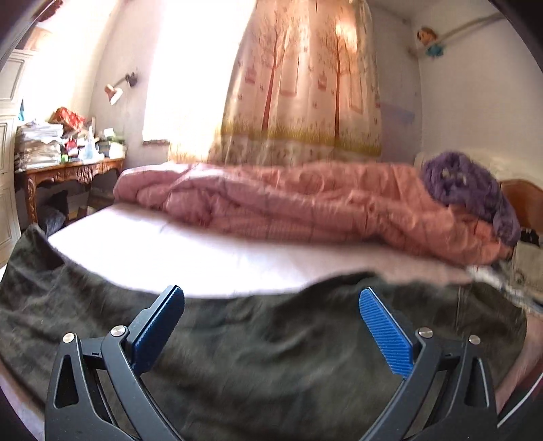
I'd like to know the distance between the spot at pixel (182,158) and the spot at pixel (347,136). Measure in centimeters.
114.8 cm

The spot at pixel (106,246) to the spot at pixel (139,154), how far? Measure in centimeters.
119.2 cm

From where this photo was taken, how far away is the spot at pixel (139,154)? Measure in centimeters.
126.1 cm

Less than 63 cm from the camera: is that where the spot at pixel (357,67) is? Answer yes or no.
No

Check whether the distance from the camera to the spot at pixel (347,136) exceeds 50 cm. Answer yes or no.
Yes

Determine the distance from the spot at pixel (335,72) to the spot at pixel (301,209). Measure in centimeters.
127.9 cm

